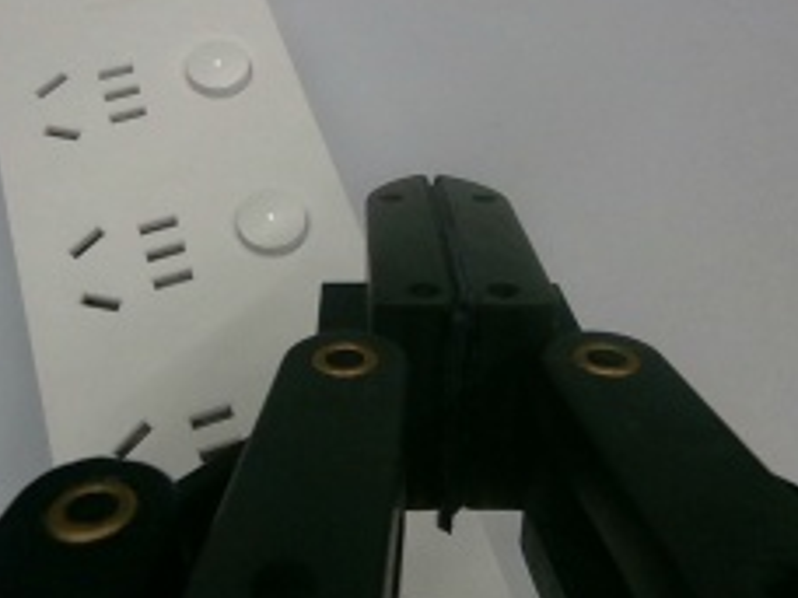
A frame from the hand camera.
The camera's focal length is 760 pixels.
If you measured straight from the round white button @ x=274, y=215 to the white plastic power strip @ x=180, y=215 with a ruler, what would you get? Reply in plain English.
Between the round white button @ x=274, y=215 and the white plastic power strip @ x=180, y=215, the distance is 1.9 cm.
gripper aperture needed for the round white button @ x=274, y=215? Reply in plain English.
The round white button @ x=274, y=215 measures 1.4 cm across.
